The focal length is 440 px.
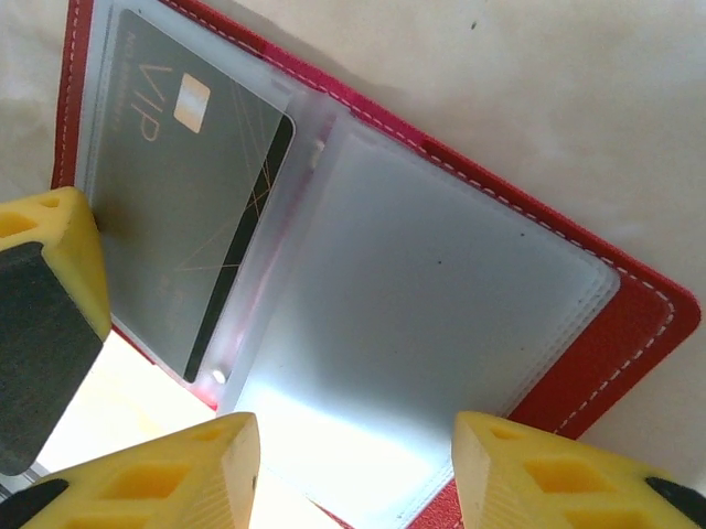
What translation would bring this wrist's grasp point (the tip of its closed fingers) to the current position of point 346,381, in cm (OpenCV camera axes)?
(-0.2, -0.7, 1.4)

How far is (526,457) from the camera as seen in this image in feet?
0.230

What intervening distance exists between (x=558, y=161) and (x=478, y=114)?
0.71 inches

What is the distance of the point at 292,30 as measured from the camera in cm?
9.6

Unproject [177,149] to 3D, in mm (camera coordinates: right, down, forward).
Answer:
(-43, -29, 106)

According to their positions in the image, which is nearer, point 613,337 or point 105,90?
point 613,337

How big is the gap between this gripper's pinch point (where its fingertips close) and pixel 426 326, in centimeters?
2.8

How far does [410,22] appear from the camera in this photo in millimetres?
86

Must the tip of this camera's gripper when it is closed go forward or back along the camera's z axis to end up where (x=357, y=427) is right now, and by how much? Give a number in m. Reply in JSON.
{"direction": "forward", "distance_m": 0.018}

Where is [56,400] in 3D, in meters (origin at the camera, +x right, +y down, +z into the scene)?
(-0.073, 0.032, 0.105)

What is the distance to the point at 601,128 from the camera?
3.07 inches

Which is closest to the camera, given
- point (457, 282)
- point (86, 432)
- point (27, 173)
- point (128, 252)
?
point (457, 282)

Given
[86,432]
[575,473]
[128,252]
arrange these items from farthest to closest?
1. [86,432]
2. [128,252]
3. [575,473]

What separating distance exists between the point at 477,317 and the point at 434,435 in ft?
0.107

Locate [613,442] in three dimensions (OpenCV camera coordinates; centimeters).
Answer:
(5.5, 3.7, 9.1)

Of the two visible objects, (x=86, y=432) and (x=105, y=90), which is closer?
(x=105, y=90)

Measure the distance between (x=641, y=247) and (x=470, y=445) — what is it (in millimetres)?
49

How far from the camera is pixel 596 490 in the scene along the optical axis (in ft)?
0.210

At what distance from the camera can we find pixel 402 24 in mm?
87

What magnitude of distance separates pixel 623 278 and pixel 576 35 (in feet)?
0.147

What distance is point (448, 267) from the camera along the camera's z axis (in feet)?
0.298

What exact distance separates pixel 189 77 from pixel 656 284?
10.7 centimetres

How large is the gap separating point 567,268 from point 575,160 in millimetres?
20

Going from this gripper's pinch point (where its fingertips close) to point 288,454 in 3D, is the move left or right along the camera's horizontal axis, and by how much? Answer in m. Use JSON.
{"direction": "left", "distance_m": 0.019}

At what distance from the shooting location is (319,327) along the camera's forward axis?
106 mm

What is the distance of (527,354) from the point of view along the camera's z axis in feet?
0.296
